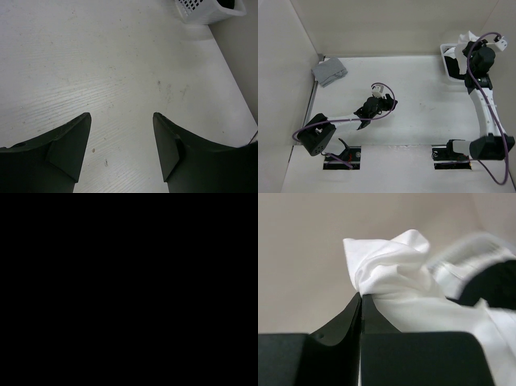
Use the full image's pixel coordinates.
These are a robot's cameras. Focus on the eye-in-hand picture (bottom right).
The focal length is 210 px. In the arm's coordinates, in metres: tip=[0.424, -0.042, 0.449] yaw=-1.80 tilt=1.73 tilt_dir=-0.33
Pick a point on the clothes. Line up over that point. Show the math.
Clothes: at (390, 268)
Where the gripper would land: (362, 296)
Gap right in the image: about 0.027 m
Gap up in the image: about 0.005 m
Image right, in the arm's axes = (cos(yaw), sin(yaw)) = (cos(-1.80), sin(-1.80)) = (-0.227, -0.974)
Image up, in the arm's axes = (-sin(yaw), cos(yaw)) = (0.974, -0.227)
Move = gap right * image right + gap up * image up = 0.027 * (-0.227, -0.974) + 0.005 * (0.974, -0.227) = (-0.001, -0.027) m
New position = tip + move = (0.424, -0.042) + (-0.001, -0.027) = (0.423, -0.069) m
Length of the move = sqrt((-0.001)^2 + (-0.027)^2) = 0.027 m
Lined up before the move (within 0.02 m)? 0.027 >= 0.02, so no
